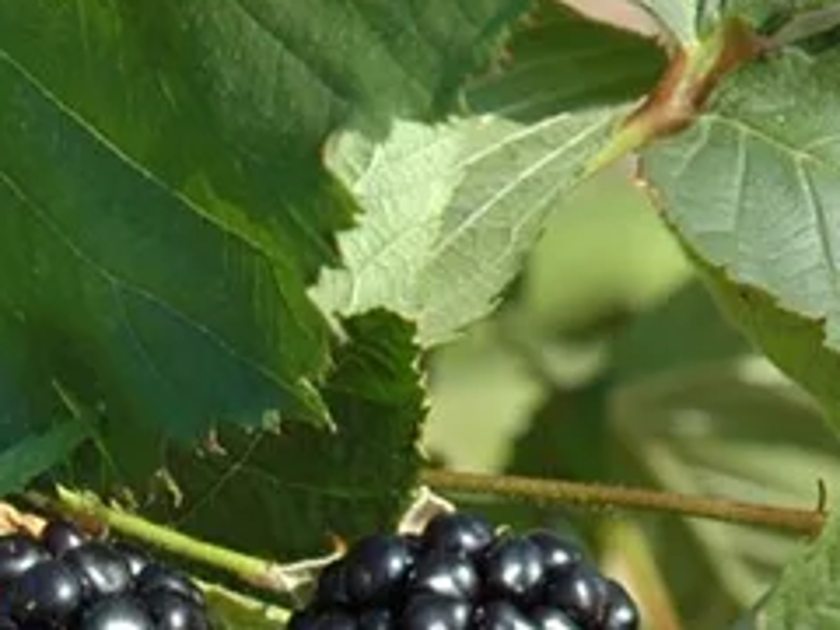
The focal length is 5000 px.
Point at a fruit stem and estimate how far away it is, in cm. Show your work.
Pixel: (628, 498)
Endpoints: (425, 474), (820, 523)
Size in the image = √((820 - 425)² + (523 - 474)²) = 398 px
Physical size ≈ 2.6 cm
Distance = focal length × physical size / size in the image = 5000 × 2.6 / 398 = 32.7 cm
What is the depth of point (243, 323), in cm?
29.0
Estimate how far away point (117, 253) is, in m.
0.291
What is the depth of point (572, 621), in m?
0.285
